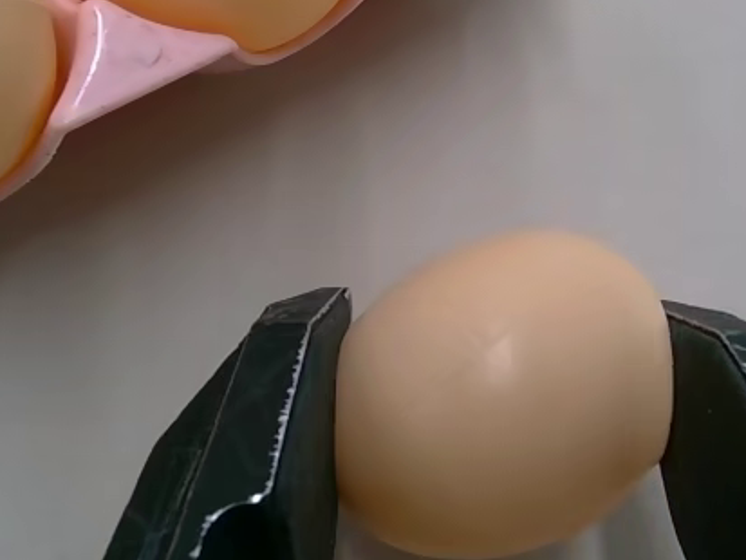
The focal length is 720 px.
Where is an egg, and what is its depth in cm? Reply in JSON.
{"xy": [503, 391], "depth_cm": 7.5}
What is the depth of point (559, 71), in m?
0.140
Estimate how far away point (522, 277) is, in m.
0.083
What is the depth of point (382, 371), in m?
0.080
